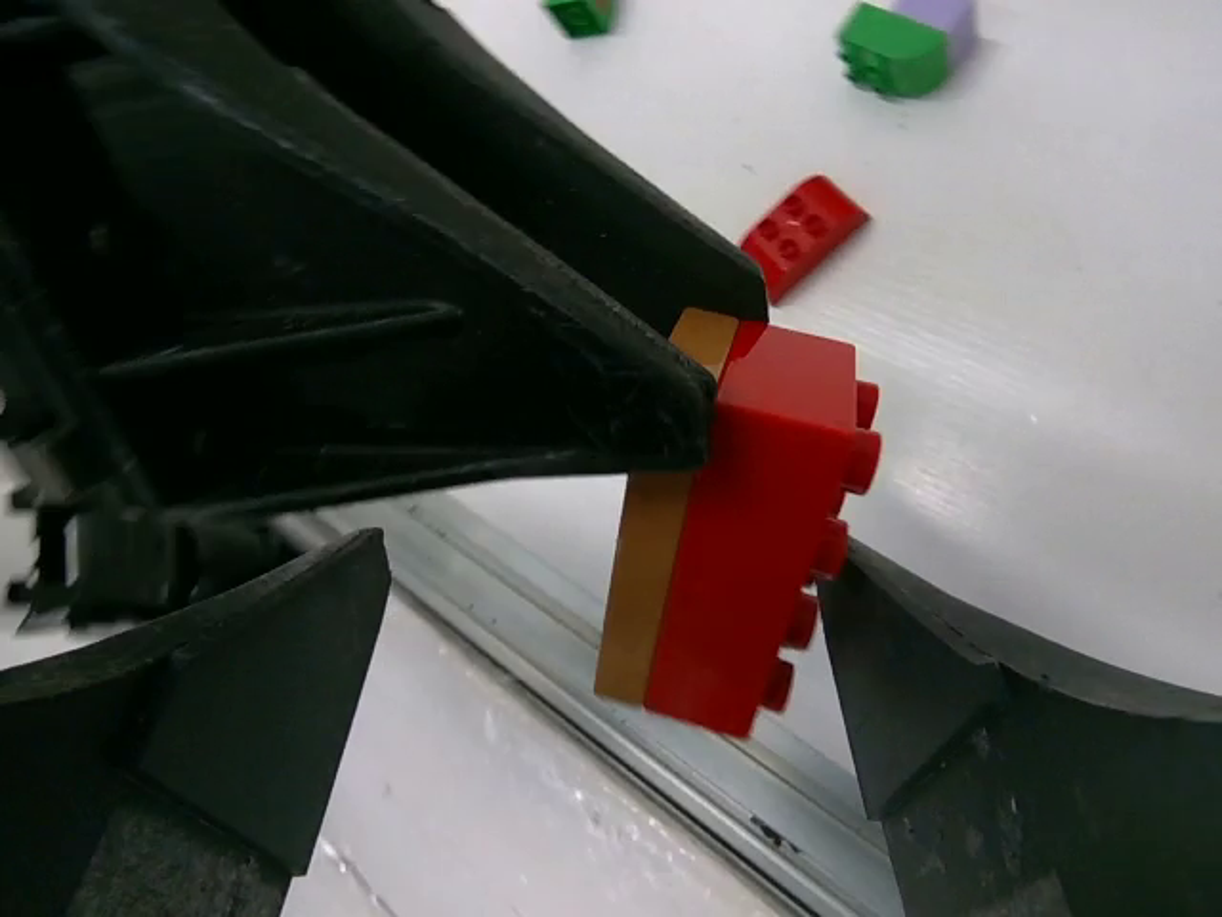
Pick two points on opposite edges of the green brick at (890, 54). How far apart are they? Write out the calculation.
True span ~ 5.4 cm
Endpoints: (838, 34), (945, 75)
Span in pixels = sqrt((945 - 838)**2 + (75 - 34)**2) = 115 px
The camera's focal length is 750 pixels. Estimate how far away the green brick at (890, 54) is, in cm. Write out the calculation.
Depth = focal length * true span / span in pixels = 750 * 5.4 / 115 = 35.2 cm
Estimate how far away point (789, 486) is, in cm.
10.3
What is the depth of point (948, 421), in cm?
32.9
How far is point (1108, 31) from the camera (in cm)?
32.9
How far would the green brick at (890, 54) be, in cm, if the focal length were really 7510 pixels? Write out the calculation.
Depth = focal length * true span / span in pixels = 7510 * 5.4 / 115 = 352.6 cm
